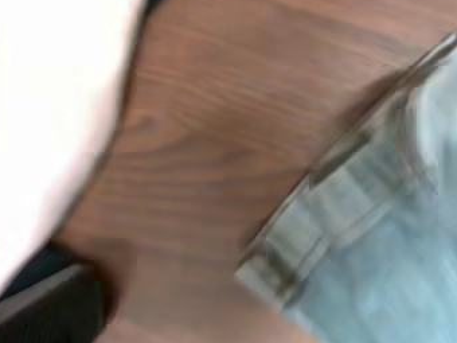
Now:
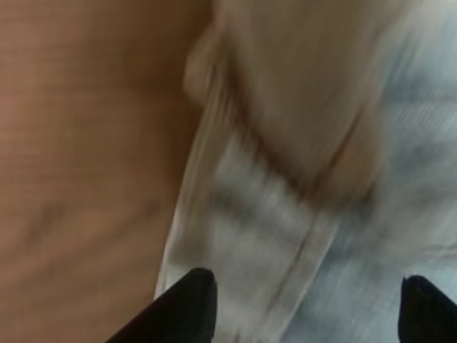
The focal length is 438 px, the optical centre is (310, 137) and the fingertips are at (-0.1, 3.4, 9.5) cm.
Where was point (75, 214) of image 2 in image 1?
[256, 157]
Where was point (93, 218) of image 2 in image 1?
[265, 162]
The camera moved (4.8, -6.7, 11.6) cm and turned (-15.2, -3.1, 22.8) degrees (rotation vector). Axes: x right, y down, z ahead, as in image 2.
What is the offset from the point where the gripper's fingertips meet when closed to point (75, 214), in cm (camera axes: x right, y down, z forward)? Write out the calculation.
Match in image 1: (256, 157)
Lens distortion: small
Without the rotation = (256, 157) rotated by (15.2, 3.1, -22.8) degrees = (268, 58)
Shift in x = 268 - 75 = 193 px
Pixels from centre = 268 - 310 = -42 px
Depth = (focal length * move right - pixels from centre * move ahead) / shift = (438 * 4.8 - (-42) * 11.6) / 193 = (2102.4 - (-487.2)) / 193 = 2589.6 / 193 = 13.4 cm
Right of the camera = (x - centre x) * depth / focal length = (75 - 310) * 13.4 / 438 = -7.2 cm
Down from the camera = (y - centre y) * depth / focal length = (214 - 137) * 13.4 / 438 = 2.4 cm
Offset = (right, down, depth) - fingertips = (-7.2, 2.4, 13.4) - (-0.1, 3.4, 9.5) = (-7.1, -1.0, 3.9) cm
Would the fingertips close on that exact spot? no
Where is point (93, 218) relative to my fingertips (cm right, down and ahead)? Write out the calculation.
Match in image 1: (265, 162)
Lens distortion: small
Without the rotation = (265, 162) rotated by (15.2, 3.1, -22.8) degrees = (278, 59)
Shift in x = 278 - 93 = 185 px
Pixels from centre = 278 - 310 = -32 px
Depth = (focal length * move right - pixels from centre * move ahead) / shift = (438 * 4.8 - (-32) * 11.6) / 185 = (2102.4 - (-371.2)) / 185 = 2473.6 / 185 = 13.4 cm
Right of the camera = (x - centre x) * depth / focal length = (93 - 310) * 13.4 / 438 = -6.6 cm
Down from the camera = (y - centre y) * depth / focal length = (218 - 137) * 13.4 / 438 = 2.5 cm
Offset = (right, down, depth) - fingertips = (-6.6, 2.5, 13.4) - (-0.1, 3.4, 9.5) = (-6.5, -0.9, 3.9) cm
Would the fingertips close on that exact spot? no
